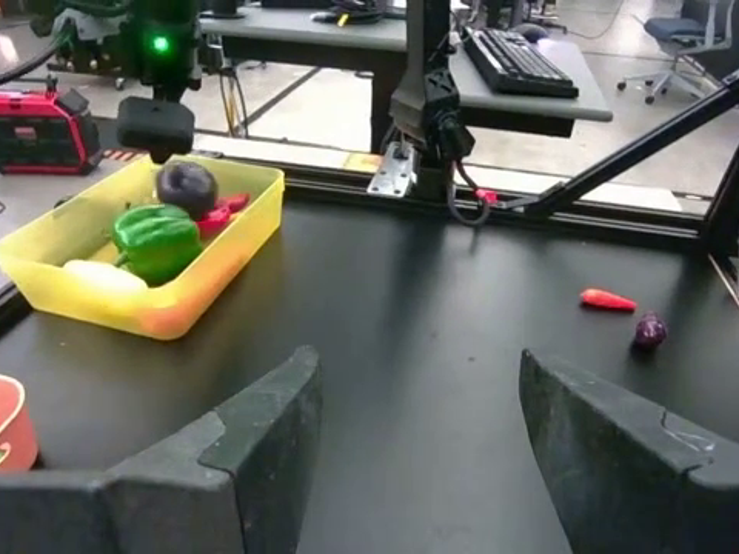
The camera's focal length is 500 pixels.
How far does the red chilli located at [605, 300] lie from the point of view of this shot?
In camera coordinates, the red chilli located at [605, 300] has a depth of 0.505 m.
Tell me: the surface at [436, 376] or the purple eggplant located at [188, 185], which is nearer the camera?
Looking at the surface at [436, 376] and the purple eggplant located at [188, 185], what sits nearer the lens is the surface at [436, 376].
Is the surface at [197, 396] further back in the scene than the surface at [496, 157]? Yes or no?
no
